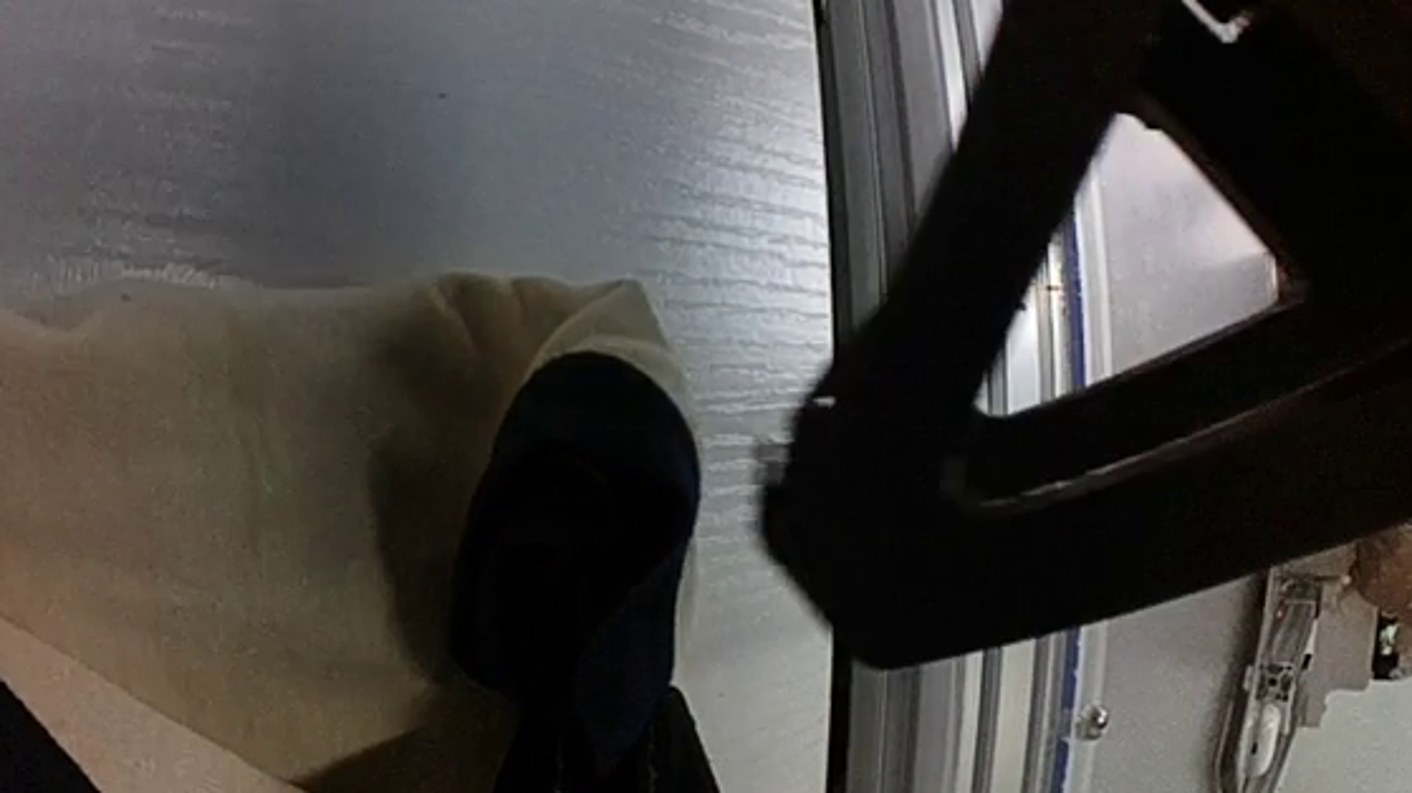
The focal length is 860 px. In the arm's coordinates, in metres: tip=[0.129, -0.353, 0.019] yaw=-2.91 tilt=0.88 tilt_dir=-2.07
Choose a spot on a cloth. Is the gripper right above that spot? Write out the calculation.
Cloth: pixel (180, 503)
Where the gripper would land: (524, 700)
Gap right in the image ≈ -0.045 m
Gap up in the image ≈ 0.027 m
Image right, in the arm's axes = (cos(yaw), sin(yaw)) = (cos(-2.91), sin(-2.91)) = (-0.973, -0.230)
Image up, in the arm's axes = (-sin(yaw), cos(yaw)) = (0.230, -0.973)
Move = gap right × image right + gap up × image up = -0.045 × (-0.973, -0.230) + 0.027 × (0.230, -0.973) = (0.050, -0.016) m
Target = tip + move = (0.129, -0.353) + (0.050, -0.016) = (0.179, -0.369) m
Distance to move = √(0.050² + (-0.016)²) = 0.052 m
Lined up (within 0.02 m)? 0.052 ≥ 0.02, so no
